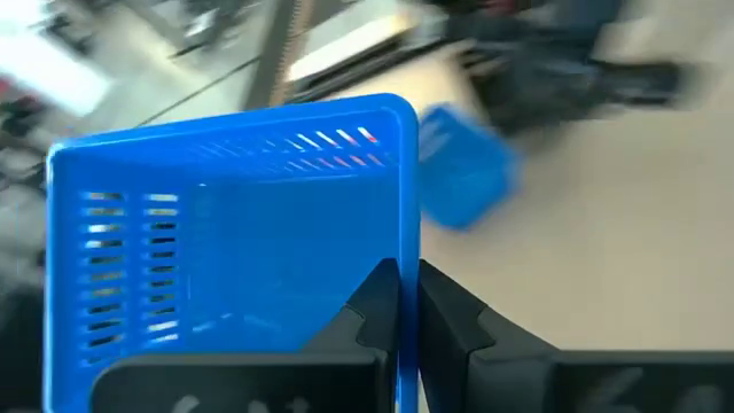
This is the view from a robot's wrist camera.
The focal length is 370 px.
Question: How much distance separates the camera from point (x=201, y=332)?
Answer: approximately 0.189 m

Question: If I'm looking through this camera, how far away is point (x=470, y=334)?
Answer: approximately 0.063 m

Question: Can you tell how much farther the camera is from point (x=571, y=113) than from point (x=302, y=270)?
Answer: approximately 0.160 m

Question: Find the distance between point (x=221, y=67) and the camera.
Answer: approximately 3.171 m

